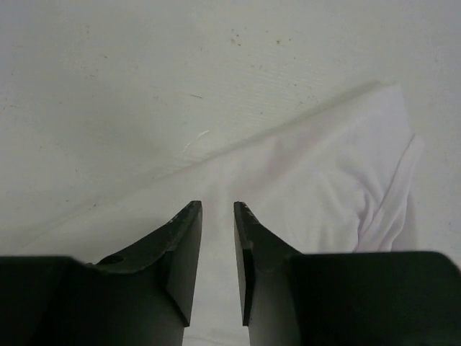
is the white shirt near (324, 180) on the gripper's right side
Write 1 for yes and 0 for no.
1
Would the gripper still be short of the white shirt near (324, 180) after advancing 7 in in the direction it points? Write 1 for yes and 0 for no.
0
